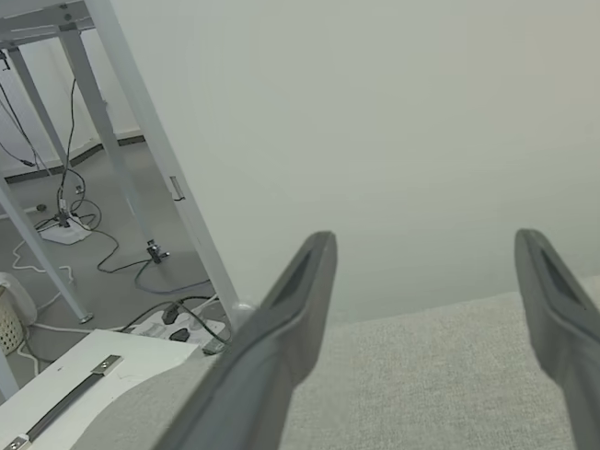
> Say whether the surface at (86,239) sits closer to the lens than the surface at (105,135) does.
nope
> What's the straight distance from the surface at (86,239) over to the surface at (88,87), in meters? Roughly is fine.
0.6 meters
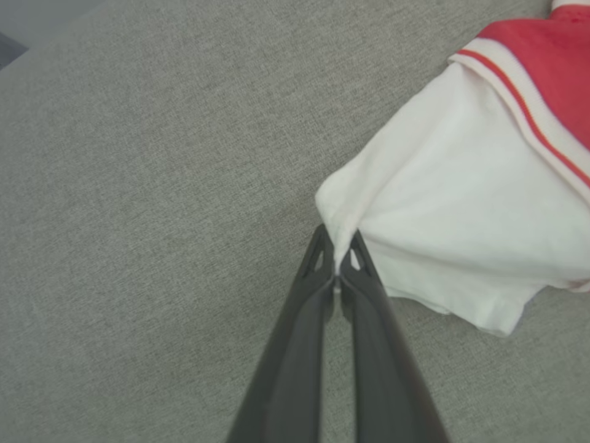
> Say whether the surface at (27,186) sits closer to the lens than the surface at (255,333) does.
nope
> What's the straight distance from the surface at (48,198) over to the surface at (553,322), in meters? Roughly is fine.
0.3 meters
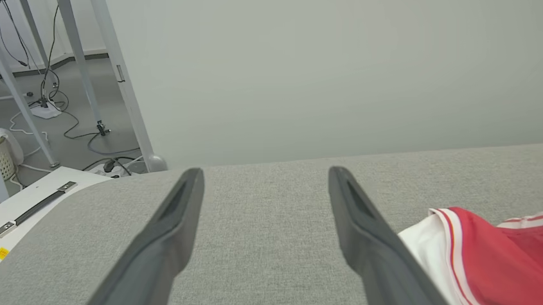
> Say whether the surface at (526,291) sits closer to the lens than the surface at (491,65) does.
yep
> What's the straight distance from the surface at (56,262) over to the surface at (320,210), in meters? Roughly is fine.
0.3 meters
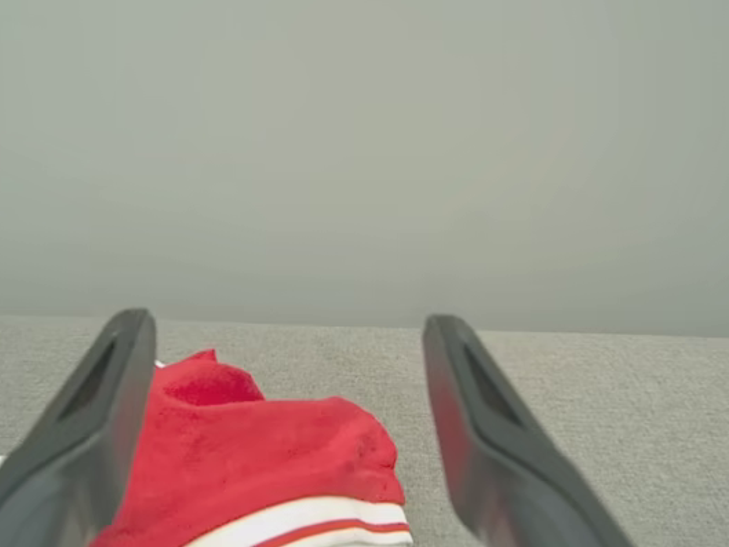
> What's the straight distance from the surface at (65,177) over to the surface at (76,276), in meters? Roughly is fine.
0.1 meters
